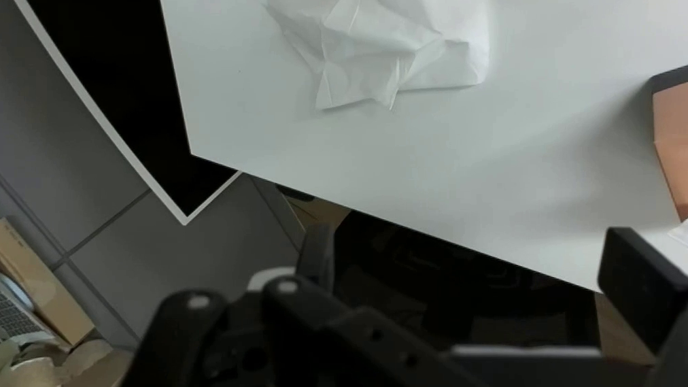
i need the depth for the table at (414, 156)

Approx. 0.601 m

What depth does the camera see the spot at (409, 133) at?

Approx. 0.584 m

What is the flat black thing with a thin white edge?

It looks like a dark panel or mat with a white border.

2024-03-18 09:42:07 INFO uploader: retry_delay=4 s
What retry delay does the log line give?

The retry delay is 4 s.

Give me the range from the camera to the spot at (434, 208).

Approx. 0.634 m

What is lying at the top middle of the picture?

It is a crumpled white tissue or piece of thin paper.

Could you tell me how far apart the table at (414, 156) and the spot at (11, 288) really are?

Approx. 1.018 m

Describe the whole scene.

The camera looks down past black gripper parts at a white tabletop with a crumpled white tissue on it and an orange-brown object at its right edge. Below the table is a grey tiled floor with a black, white-edged panel at the upper left. Some cardboard and other clutter can be seen in the lower left corner.

